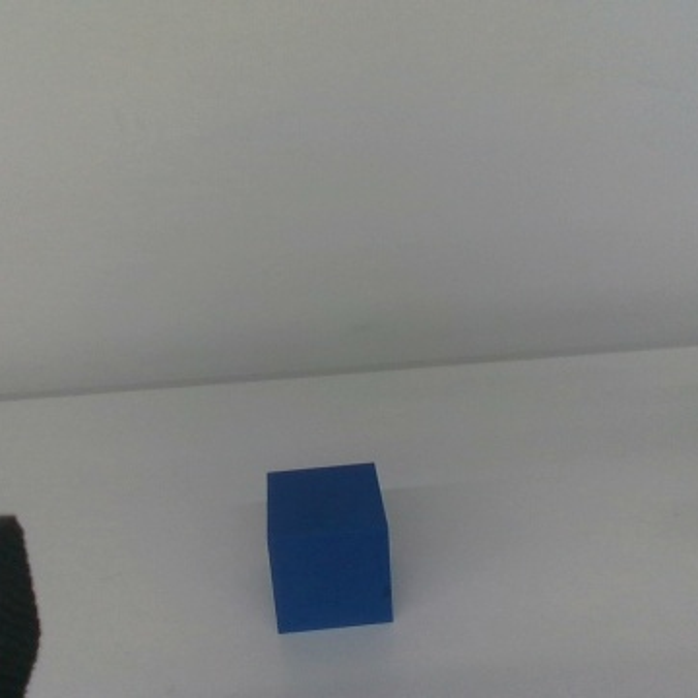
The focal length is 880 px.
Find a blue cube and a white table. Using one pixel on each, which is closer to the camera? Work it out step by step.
Blue cube: pixel (330, 547), depth ≈ 35.4 cm
White table: pixel (592, 446), depth ≈ 49.4 cm
Compare the depths: 35.4 < 49.4
Closer to the camera: blue cube
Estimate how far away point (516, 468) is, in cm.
47.9
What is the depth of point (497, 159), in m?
0.582
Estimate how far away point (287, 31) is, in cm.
53.7
